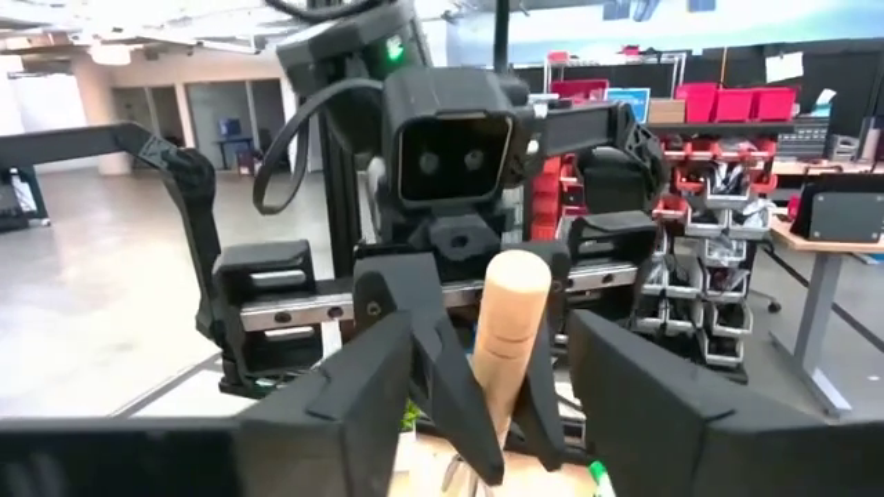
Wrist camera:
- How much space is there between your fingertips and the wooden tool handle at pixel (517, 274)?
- 15 mm
